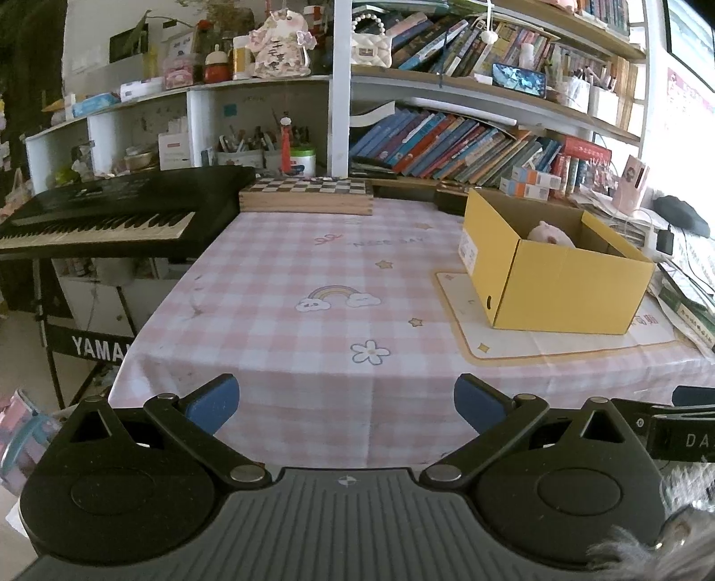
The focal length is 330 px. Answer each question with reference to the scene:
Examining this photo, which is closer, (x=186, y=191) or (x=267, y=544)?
(x=267, y=544)

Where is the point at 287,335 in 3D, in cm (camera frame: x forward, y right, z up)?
(35.9, -6.3, -4.1)

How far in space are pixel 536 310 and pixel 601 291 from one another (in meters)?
0.10

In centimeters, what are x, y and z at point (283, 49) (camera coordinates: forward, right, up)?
(60.7, -14.1, 57.1)

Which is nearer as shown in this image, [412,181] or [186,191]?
[186,191]

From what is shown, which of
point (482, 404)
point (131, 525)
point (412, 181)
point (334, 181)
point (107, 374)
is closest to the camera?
point (131, 525)

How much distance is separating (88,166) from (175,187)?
1.649ft

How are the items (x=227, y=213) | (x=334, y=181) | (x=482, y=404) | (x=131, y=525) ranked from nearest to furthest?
(x=131, y=525) < (x=482, y=404) < (x=227, y=213) < (x=334, y=181)

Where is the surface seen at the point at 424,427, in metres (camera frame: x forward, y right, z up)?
(0.346, 0.088, -0.145)

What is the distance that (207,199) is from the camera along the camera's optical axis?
658mm

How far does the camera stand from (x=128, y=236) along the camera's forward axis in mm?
567

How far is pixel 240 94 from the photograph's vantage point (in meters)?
0.92

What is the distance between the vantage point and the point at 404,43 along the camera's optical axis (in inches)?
25.85

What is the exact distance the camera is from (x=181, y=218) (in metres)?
0.62

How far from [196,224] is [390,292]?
39.9cm

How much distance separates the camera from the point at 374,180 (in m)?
0.81

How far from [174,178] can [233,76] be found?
0.32 m

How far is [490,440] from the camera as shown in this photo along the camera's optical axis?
70 millimetres

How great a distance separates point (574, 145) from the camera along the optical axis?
77.9 cm

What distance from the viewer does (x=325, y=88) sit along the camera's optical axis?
891mm

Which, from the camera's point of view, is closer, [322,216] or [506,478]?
[506,478]

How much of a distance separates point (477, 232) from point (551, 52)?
0.74 metres

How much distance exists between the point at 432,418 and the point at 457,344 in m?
0.09
